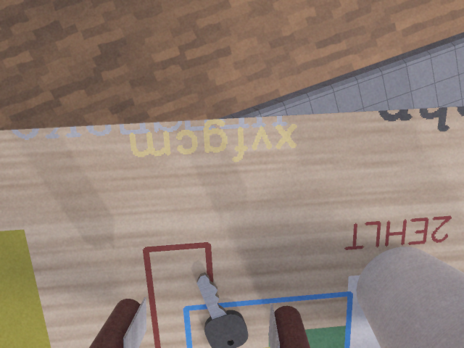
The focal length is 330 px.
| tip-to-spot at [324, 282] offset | 0.06 meters right, then 0.00 meters up, then 0.03 meters forward |
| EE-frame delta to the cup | 0.09 meters right, then 0.02 meters up, then 0.01 meters back |
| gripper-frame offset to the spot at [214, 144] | 0.00 meters right, then 0.08 meters up, then 0.01 meters forward |
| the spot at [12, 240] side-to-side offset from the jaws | 0.10 meters left |
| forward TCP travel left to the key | 0.02 meters |
